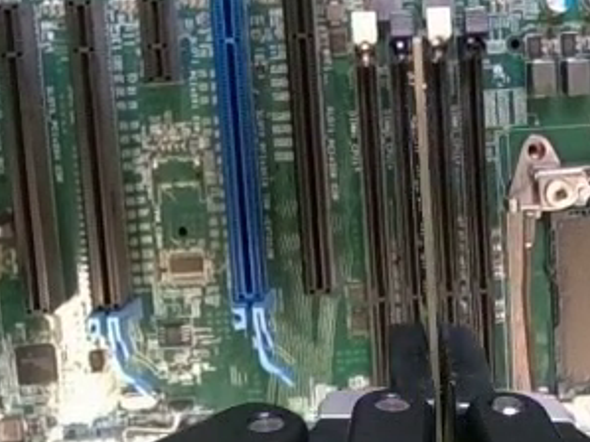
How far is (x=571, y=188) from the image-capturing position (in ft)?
0.737

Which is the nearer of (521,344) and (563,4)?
(563,4)

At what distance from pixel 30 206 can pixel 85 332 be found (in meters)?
0.043

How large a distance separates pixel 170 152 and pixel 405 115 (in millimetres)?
71

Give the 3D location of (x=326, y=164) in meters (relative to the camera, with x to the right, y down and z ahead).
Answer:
(0.010, -0.017, 0.231)

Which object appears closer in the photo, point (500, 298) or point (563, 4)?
point (563, 4)

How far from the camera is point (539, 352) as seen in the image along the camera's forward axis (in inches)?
9.41

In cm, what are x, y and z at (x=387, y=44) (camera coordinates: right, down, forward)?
(2.7, -5.1, 22.1)

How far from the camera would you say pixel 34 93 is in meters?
0.230

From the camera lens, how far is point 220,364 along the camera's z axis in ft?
0.811

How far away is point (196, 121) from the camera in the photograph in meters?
0.234

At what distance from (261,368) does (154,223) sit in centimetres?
5.5

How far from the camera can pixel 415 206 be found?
0.758 ft

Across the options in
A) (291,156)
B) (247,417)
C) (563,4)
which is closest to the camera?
(247,417)

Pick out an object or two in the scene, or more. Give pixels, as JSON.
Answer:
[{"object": "ram", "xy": [427, 221]}]

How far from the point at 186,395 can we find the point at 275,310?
0.038 meters

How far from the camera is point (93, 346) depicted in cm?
24.9

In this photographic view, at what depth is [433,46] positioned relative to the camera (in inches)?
8.51
